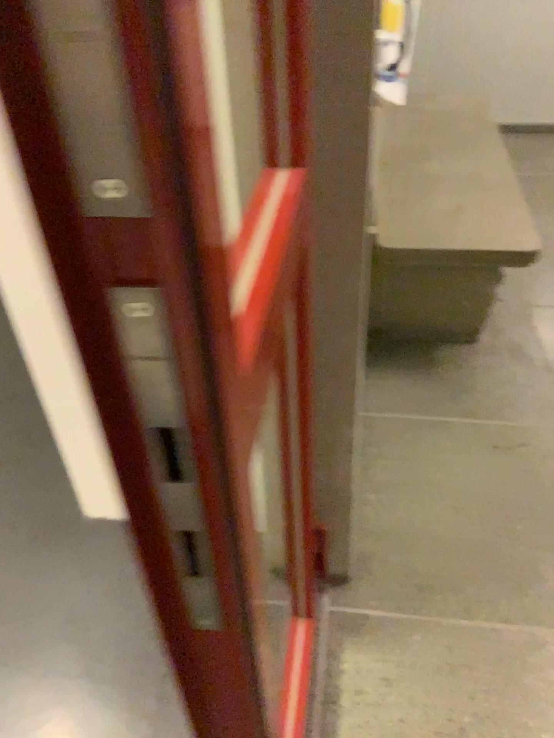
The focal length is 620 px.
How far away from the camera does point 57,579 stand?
1.57m

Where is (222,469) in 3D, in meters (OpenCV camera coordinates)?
(-0.04, 0.07, 0.41)

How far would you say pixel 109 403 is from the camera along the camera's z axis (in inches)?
13.4

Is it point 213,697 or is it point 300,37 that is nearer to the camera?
point 213,697

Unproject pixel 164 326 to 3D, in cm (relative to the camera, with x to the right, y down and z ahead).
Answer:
(-6, -2, 33)

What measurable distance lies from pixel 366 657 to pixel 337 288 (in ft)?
2.80

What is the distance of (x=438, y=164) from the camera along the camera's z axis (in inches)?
97.0

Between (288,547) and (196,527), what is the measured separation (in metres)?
0.81

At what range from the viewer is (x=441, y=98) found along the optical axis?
3.19 m

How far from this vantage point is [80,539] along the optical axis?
167cm

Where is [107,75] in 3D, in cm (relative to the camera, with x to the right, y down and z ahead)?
(-7, -12, 25)

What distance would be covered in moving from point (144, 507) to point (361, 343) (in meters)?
1.79

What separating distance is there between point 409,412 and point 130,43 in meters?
1.85

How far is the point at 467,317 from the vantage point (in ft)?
7.34

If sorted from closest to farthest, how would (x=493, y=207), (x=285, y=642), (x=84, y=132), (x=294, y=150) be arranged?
(x=84, y=132)
(x=294, y=150)
(x=285, y=642)
(x=493, y=207)

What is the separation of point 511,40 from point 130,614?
150 inches

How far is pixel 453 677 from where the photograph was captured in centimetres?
133

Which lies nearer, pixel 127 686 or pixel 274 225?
pixel 274 225

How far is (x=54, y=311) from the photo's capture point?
1297mm

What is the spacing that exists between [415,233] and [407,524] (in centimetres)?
92

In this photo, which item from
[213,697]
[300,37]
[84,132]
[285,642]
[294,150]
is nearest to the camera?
[84,132]

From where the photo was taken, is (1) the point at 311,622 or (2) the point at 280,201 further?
(1) the point at 311,622

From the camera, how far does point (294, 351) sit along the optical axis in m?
1.05
